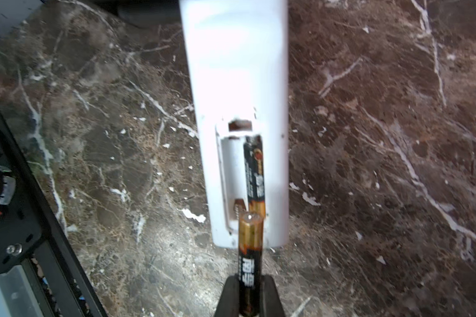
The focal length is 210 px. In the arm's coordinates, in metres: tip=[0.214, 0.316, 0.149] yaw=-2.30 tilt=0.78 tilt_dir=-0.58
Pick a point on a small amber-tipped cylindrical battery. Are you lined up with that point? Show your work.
Small amber-tipped cylindrical battery: pixel (250, 218)
Spot straight below the gripper: (244, 287)
Gap right in the image ≈ 0.004 m
Gap up in the image ≈ 0.027 m
Image right, in the arm's axes = (cos(yaw), sin(yaw)) = (cos(-2.30), sin(-2.30)) = (-0.666, -0.746)
Image up, in the arm's axes = (-sin(yaw), cos(yaw)) = (0.746, -0.666)
Move = gap right × image right + gap up × image up = 0.004 × (-0.666, -0.746) + 0.027 × (0.746, -0.666) = (0.017, -0.021) m
New position = tip + move = (0.214, 0.316) + (0.017, -0.021) = (0.231, 0.295) m
Length of the move = √(0.017² + (-0.021)²) = 0.027 m
Lined up (within 0.02 m)? 0.027 ≥ 0.02, so no
